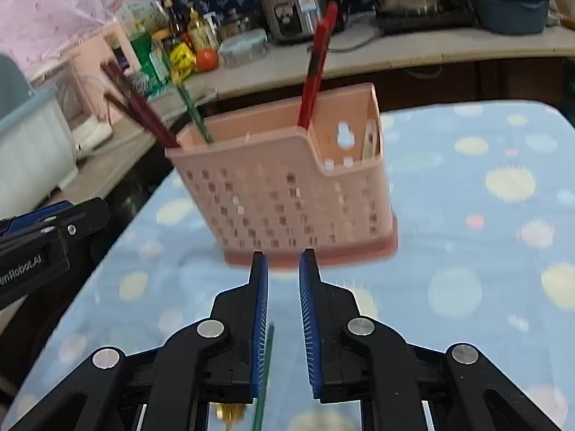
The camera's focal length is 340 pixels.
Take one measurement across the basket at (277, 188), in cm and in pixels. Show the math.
Actual size ≈ 15.6 cm
Edges: (267, 104), (297, 263)
Size in the image = √((297 − 267)² + (263 − 104)²) = 162 px
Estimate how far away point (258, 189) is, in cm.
28.7
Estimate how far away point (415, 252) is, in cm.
29.5
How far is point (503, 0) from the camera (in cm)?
58.3
